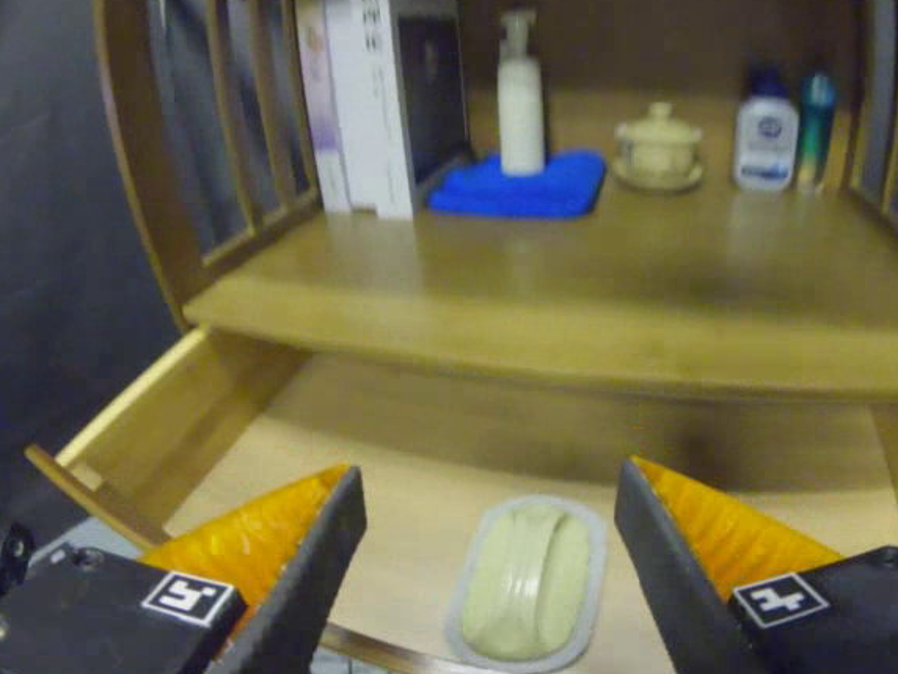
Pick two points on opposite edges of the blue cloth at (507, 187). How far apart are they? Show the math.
Physical size ≈ 14.7 cm
Opposite edges: (434, 191), (601, 182)
Size in pixels = √((601 − 434)² + (191 − 182)²) = 167 px
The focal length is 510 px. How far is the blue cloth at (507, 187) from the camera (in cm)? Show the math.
Distance from the camera = focal length × physical size / size in pixels = 510 × 14.7 / 167 = 44.9 cm
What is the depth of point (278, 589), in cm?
7.2
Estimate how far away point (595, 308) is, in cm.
28.3
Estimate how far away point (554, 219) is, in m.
0.408
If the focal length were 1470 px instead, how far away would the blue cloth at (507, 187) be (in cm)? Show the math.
Distance from the camera = focal length × physical size / size in pixels = 1470 × 14.7 / 167 = 129.4 cm
